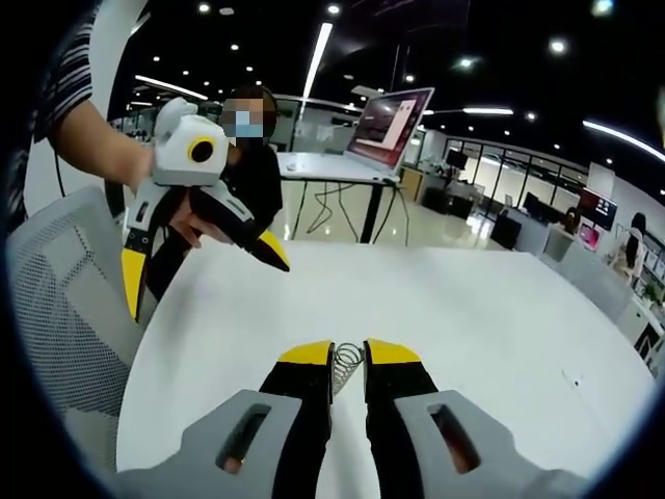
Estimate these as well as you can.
Of the spot at (x=513, y=202) and the spot at (x=306, y=310), which is a longer way from the camera? Reply in plain English.
Of the spot at (x=513, y=202) and the spot at (x=306, y=310), the more remote from the camera is the spot at (x=513, y=202).
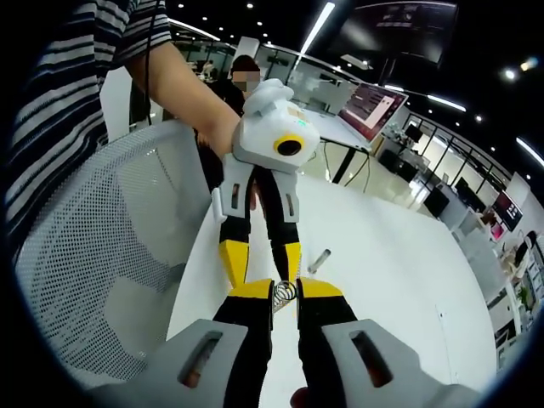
Of the spot at (x=287, y=71) and the spot at (x=130, y=221), which is a longer way from the camera? Reply in plain English.
Of the spot at (x=287, y=71) and the spot at (x=130, y=221), the more remote from the camera is the spot at (x=287, y=71).
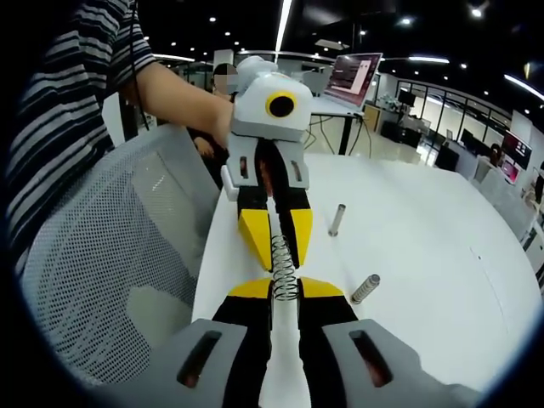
Of the spring seen at (x=282, y=264) and the spot at (x=382, y=135), which is a longer way from the camera? Reply in plain English.
Of the spring seen at (x=282, y=264) and the spot at (x=382, y=135), the more remote from the camera is the spot at (x=382, y=135).
